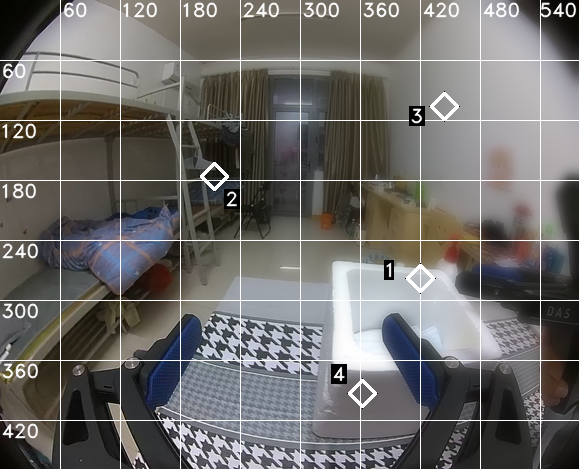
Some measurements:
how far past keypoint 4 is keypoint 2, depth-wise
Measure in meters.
Approx. 3.54m
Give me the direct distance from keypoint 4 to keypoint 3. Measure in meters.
Approx. 2.63m
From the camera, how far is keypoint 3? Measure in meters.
Approx. 1.54m
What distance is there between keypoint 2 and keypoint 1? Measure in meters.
Approx. 4.01m
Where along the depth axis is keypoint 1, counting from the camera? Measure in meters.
Approx. 0.27m
